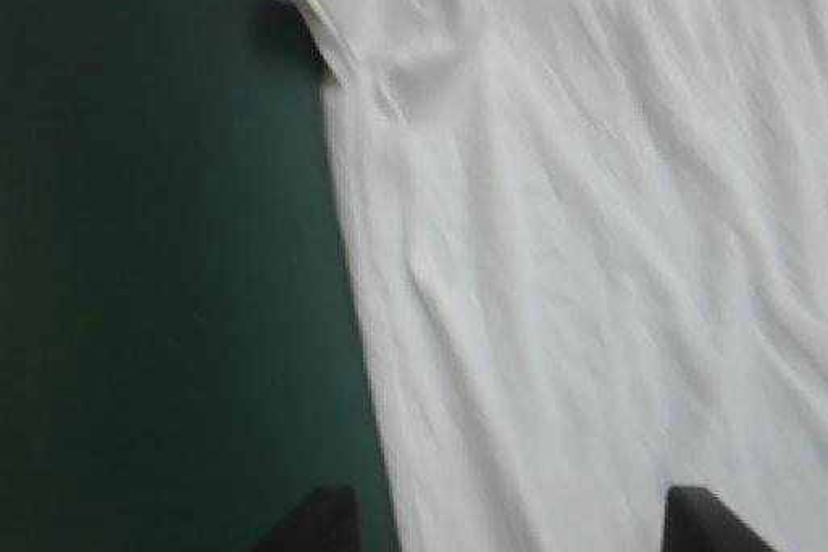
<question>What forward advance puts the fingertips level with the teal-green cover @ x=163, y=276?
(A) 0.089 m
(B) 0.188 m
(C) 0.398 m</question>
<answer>(B) 0.188 m</answer>
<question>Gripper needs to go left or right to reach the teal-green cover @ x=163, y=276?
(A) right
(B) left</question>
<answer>(B) left</answer>
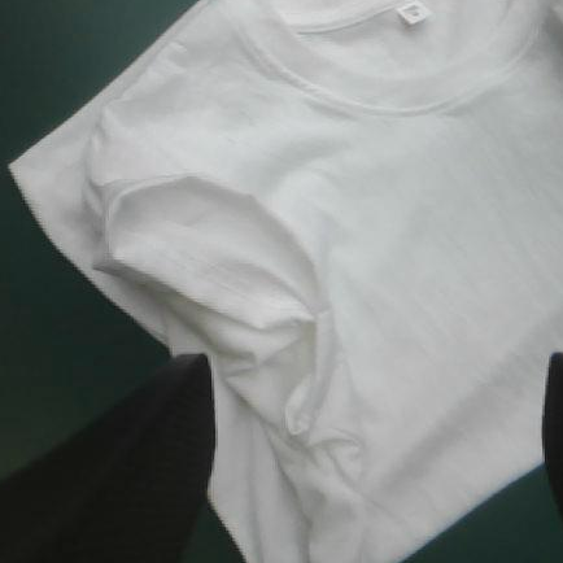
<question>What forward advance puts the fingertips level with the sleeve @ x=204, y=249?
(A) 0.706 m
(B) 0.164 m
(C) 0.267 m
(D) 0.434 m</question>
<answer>(B) 0.164 m</answer>
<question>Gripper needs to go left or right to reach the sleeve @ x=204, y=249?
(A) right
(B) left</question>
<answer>(B) left</answer>
